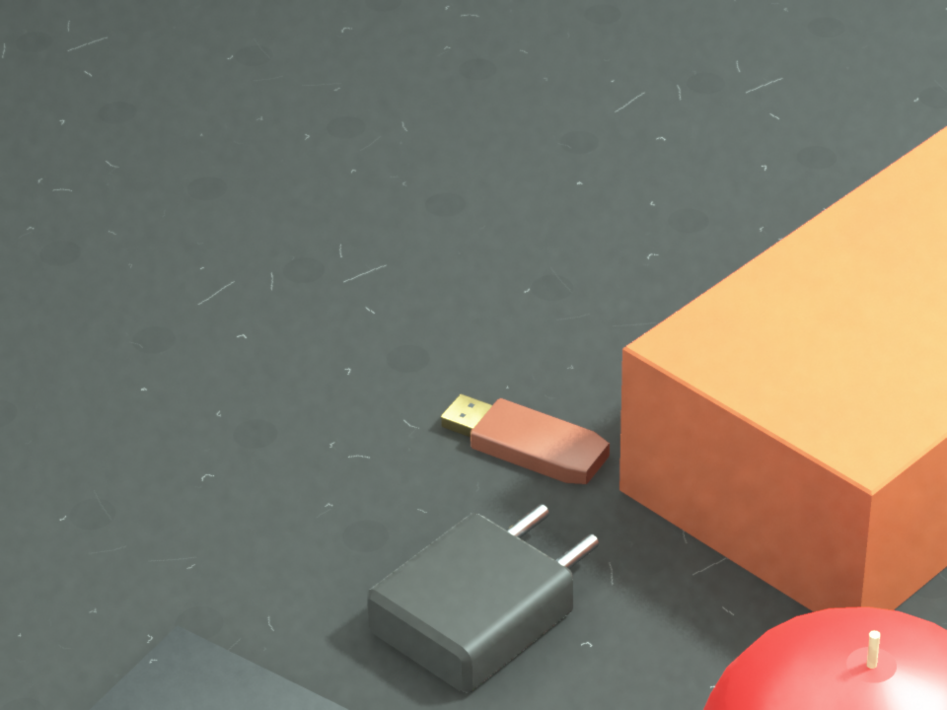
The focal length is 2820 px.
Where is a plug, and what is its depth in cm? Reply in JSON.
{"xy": [474, 599], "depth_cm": 77.7}
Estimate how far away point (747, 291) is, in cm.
81.8
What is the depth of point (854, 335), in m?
0.802
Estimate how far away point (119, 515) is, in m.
0.832
